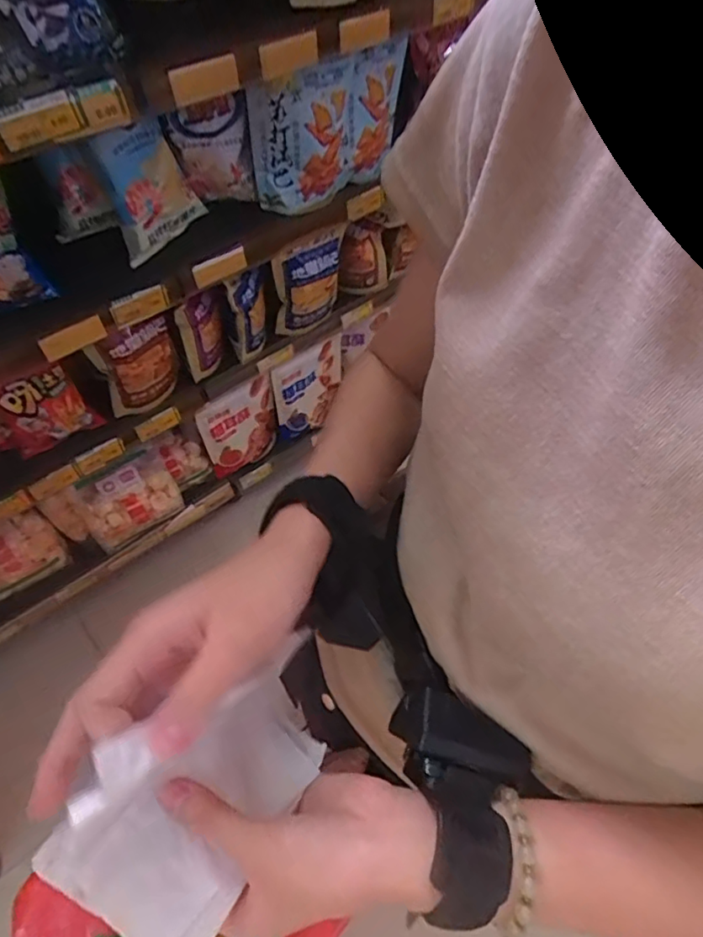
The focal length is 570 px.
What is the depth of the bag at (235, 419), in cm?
125.4
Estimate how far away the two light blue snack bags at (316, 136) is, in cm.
94.2
